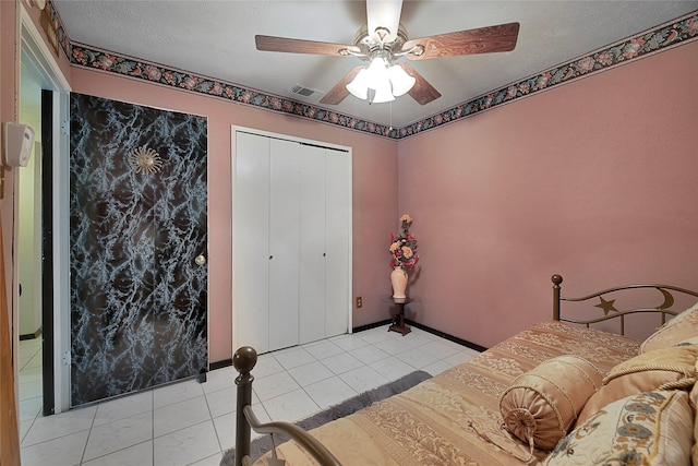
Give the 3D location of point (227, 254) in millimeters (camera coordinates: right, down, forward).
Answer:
(-1120, 201, 2693)

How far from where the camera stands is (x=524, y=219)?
2.64m

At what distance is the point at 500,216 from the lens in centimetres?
282

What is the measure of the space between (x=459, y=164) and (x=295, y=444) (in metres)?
2.95

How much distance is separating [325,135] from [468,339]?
8.91 ft

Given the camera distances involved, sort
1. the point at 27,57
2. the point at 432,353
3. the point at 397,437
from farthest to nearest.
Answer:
the point at 432,353 > the point at 27,57 > the point at 397,437

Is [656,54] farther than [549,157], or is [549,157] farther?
[549,157]

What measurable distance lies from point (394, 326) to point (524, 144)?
2.41 metres

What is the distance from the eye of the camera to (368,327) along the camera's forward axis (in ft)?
12.0

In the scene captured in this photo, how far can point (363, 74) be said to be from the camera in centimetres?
177

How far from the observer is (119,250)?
7.04 ft

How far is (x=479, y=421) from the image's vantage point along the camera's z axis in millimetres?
1095

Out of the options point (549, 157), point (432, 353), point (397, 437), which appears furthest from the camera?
point (432, 353)

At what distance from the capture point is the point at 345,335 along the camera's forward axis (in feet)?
11.3

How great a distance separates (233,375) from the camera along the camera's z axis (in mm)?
2523

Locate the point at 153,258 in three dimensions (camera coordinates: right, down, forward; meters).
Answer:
(-1.52, 0.19, 2.26)

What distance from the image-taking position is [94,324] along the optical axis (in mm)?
2070

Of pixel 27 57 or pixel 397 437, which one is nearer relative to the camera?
pixel 397 437

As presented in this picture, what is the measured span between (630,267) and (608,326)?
1.61 feet

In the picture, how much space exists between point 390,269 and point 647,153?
2596mm

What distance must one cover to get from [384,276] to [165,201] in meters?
2.57

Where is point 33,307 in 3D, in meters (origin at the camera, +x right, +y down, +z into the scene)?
(-3.61, 0.85, 3.34)

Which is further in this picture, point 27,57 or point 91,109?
point 91,109
